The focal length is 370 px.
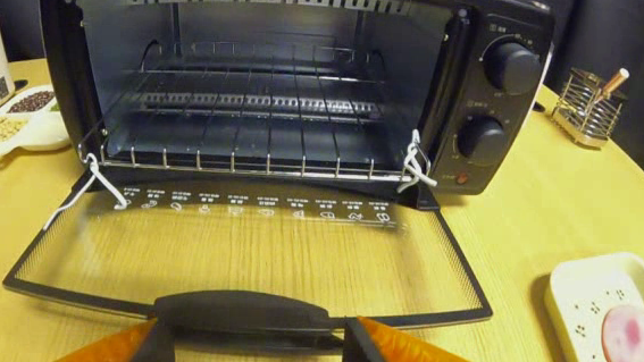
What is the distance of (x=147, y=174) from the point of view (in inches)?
10.63

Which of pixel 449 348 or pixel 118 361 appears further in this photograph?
pixel 449 348

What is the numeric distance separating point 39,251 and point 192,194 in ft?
0.459

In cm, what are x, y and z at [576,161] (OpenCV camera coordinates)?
(35.5, -2.8, 42.5)

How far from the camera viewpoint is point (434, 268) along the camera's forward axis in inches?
10.65

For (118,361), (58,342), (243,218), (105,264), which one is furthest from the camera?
(243,218)

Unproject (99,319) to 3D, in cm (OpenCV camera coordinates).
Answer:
(-14.1, 10.6, 19.6)

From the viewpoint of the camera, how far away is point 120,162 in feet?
0.858

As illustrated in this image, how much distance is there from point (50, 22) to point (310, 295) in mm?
274

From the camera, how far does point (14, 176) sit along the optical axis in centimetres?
28.1

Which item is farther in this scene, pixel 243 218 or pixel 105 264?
pixel 243 218

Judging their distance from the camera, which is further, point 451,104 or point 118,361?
point 451,104

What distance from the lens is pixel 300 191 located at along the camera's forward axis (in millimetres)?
318

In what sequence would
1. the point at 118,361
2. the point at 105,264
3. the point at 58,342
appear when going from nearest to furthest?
the point at 118,361, the point at 58,342, the point at 105,264

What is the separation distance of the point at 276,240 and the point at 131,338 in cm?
16.3

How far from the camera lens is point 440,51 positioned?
238 mm

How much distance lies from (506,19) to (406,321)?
23.3cm

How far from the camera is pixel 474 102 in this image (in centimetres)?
25.5

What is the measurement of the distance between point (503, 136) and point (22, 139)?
0.468 m

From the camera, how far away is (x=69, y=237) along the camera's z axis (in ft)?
0.785

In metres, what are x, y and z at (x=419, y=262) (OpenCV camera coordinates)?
(0.077, 0.071, 0.274)

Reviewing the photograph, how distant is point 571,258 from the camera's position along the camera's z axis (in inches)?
11.24

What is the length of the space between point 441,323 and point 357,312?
0.058m
